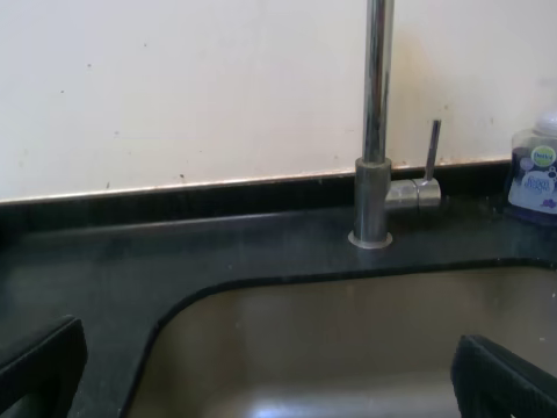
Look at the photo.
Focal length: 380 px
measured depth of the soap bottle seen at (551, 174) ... 425 mm
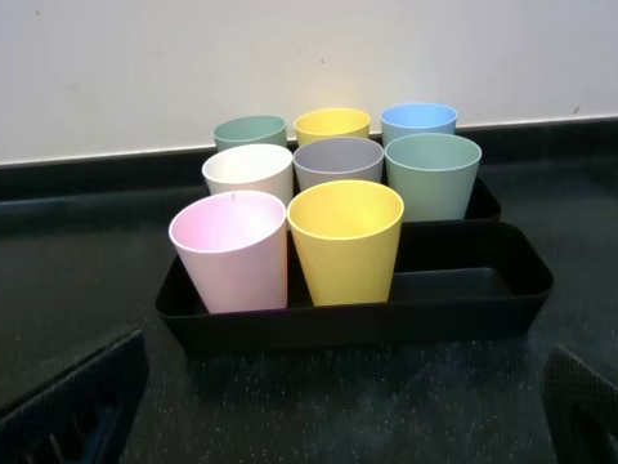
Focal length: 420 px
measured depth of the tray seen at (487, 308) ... 268 mm
